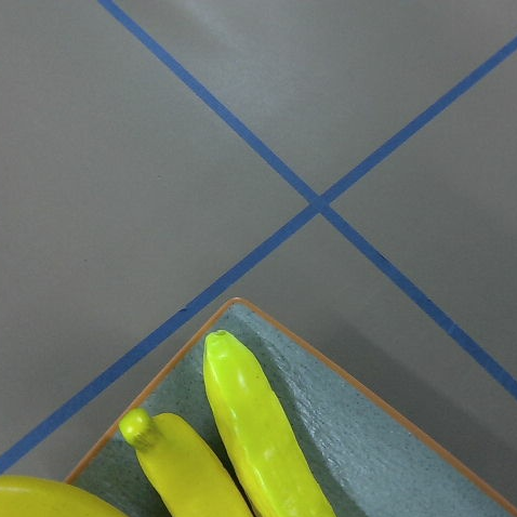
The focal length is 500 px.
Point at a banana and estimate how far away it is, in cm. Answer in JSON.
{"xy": [273, 471], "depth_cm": 25.2}
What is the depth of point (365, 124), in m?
0.434
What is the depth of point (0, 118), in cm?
42.4
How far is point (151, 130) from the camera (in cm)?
42.5
